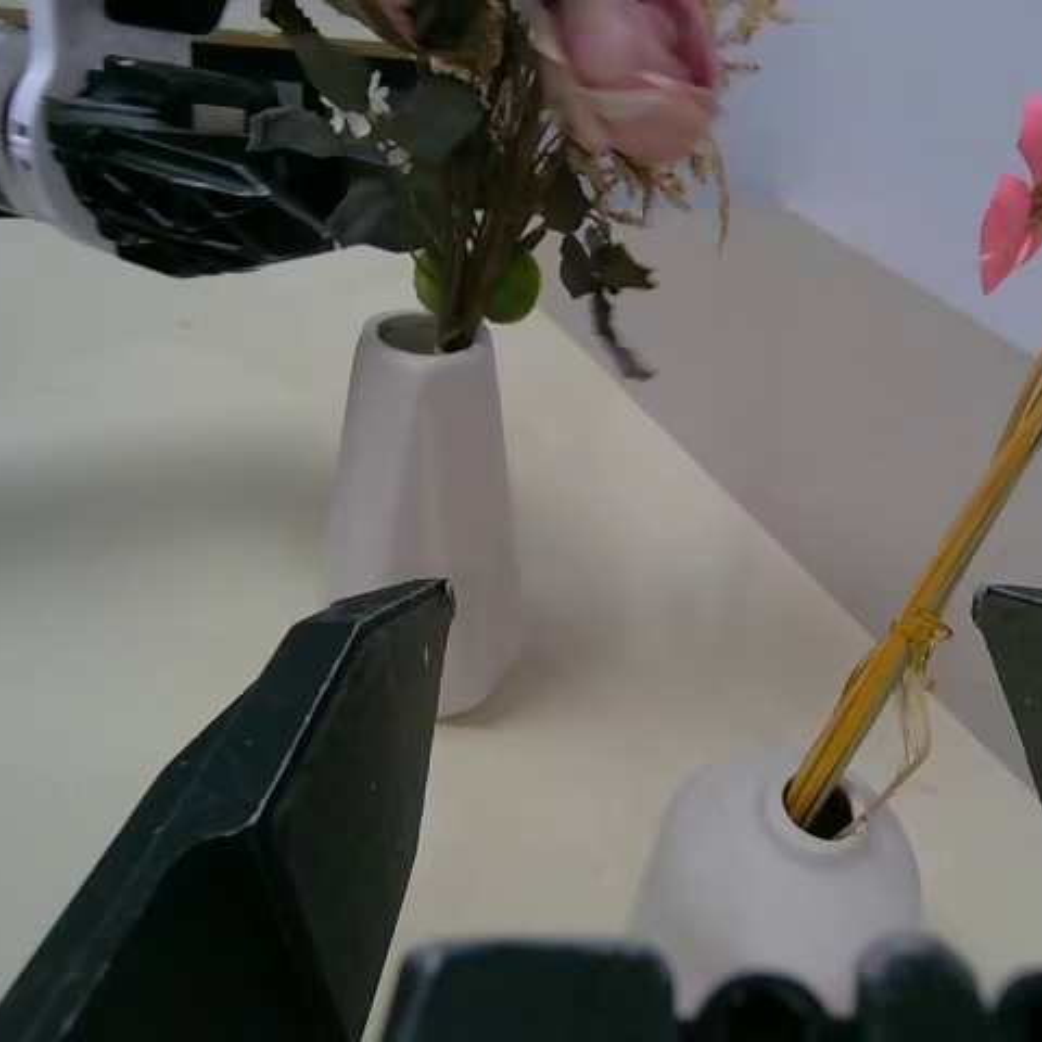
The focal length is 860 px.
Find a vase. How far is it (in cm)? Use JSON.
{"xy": [422, 493], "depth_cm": 28.5}
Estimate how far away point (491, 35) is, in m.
0.203
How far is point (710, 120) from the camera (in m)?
0.213
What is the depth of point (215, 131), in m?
0.230
